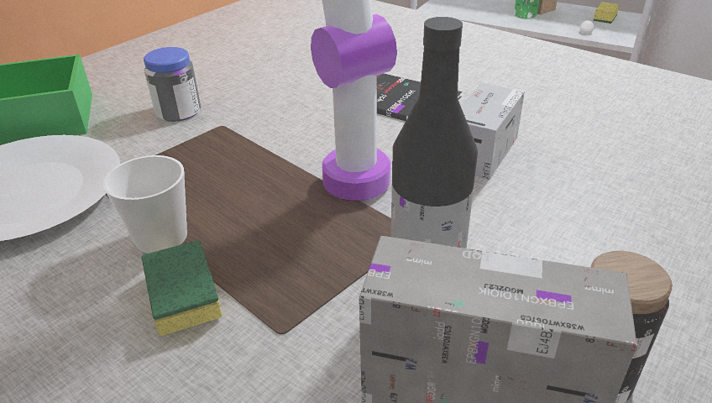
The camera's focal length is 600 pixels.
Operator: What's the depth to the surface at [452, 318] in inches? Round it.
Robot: 14 inches
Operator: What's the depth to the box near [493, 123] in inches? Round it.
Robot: 31 inches
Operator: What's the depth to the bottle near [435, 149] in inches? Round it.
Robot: 20 inches
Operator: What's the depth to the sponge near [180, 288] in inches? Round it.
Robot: 24 inches
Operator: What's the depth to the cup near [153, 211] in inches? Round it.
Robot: 26 inches
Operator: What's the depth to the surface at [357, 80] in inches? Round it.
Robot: 27 inches
